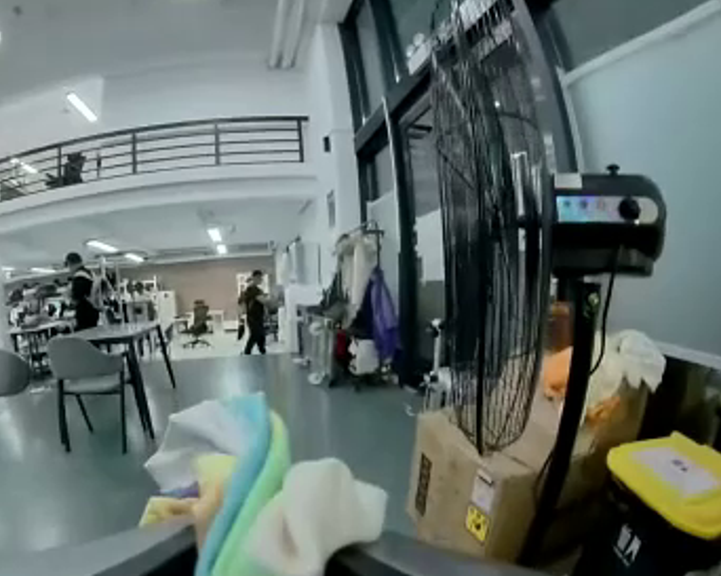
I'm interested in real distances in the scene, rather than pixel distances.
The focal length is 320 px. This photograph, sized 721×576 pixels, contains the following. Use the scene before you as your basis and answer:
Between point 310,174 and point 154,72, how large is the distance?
3.09 m

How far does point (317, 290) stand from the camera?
4.44m

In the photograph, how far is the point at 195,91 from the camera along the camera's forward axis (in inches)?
173.54

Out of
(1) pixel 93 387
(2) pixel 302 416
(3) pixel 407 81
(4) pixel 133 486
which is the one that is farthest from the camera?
(3) pixel 407 81

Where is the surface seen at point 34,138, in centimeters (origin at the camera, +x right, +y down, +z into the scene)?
(-495.4, -289.8, 341.3)

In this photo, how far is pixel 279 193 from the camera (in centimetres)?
472.8

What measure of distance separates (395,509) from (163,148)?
526.4 cm

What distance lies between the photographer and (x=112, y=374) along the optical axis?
151.5cm

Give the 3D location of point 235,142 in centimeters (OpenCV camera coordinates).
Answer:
(-176.8, -230.4, 458.4)

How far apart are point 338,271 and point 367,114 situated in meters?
1.90

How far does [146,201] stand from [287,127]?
246.2cm

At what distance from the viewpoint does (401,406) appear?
8.235ft

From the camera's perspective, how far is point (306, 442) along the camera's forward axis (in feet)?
6.08

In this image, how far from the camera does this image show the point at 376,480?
145.4cm

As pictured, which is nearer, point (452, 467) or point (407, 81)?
point (452, 467)

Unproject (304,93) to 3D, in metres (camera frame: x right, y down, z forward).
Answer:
(-0.727, -3.185, 5.006)

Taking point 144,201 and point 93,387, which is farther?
point 144,201

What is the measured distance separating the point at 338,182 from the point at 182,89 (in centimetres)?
311.0

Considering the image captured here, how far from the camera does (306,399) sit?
2.65 metres

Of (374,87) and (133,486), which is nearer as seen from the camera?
(133,486)

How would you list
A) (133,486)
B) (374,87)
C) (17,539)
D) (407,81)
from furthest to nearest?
(374,87), (407,81), (133,486), (17,539)

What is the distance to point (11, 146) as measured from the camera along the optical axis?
3.23 metres

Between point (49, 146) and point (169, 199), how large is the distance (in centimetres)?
235.1
